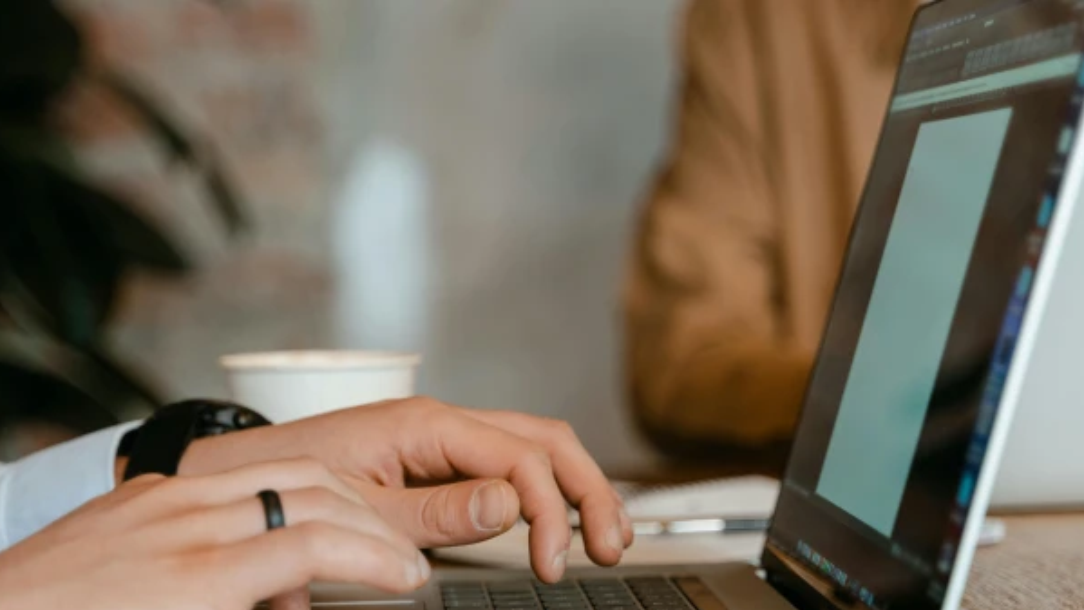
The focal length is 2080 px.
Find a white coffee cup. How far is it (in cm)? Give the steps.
Pixel: (317, 381)
Edges: (228, 384), (417, 375)
Apparent span = sqrt((417 - 228)^2 + (384 - 375)^2) = 189 px
True span: about 9.3 cm
Depth = focal length * true span / apparent span = 2080 * 9.3 / 189 = 102.3 cm
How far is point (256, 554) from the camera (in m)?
0.74
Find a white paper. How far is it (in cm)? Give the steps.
Pixel: (656, 509)
Edges: (438, 556), (775, 505)
Apparent span = sqrt((775 - 438)^2 + (556 - 505)^2) = 341 px
True span: about 17.6 cm
Depth = focal length * true span / apparent span = 2080 * 17.6 / 341 = 107.4 cm
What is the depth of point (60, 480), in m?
0.95
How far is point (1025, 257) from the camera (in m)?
0.69
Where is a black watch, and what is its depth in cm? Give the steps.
Pixel: (180, 433)
Edges: (118, 457), (250, 409)
Apparent span = sqrt((250 - 118)^2 + (457 - 409)^2) = 140 px
True span: about 6.4 cm
Depth = focal length * true span / apparent span = 2080 * 6.4 / 140 = 95.1 cm
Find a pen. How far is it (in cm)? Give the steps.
Pixel: (701, 525)
Edges: (636, 527), (770, 524)
Apparent span = sqrt((770 - 636)^2 + (527 - 524)^2) = 134 px
True span: about 6.7 cm
Depth = focal length * true span / apparent span = 2080 * 6.7 / 134 = 104.0 cm
